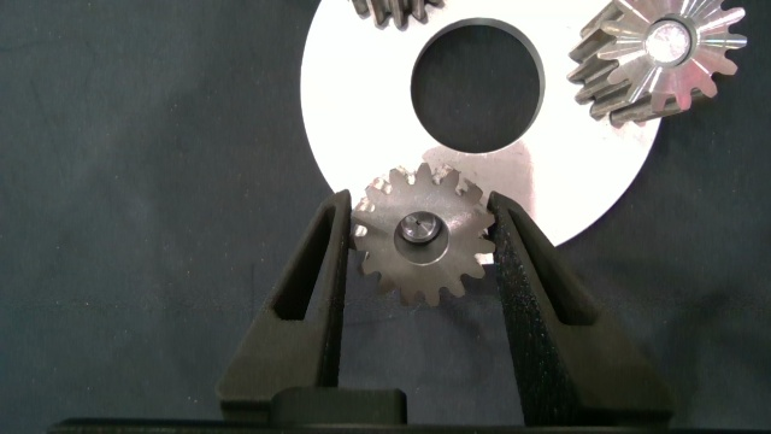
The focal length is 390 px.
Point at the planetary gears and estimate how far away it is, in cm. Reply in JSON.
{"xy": [424, 235], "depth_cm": 11.4}
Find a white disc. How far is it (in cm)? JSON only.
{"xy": [360, 109], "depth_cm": 15.6}
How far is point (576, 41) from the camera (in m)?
0.148
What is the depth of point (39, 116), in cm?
17.3
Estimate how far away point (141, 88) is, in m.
0.167
